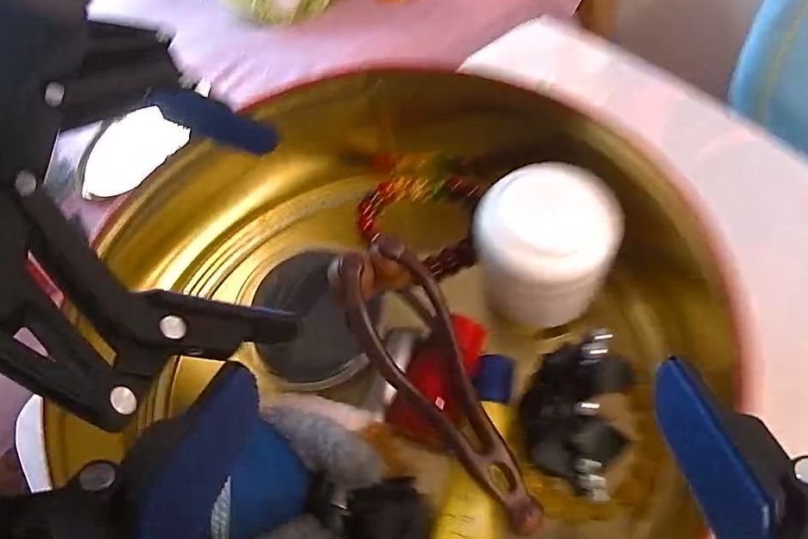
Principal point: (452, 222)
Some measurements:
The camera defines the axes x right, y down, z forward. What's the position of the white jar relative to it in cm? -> (3.5, 0.5, 20.8)
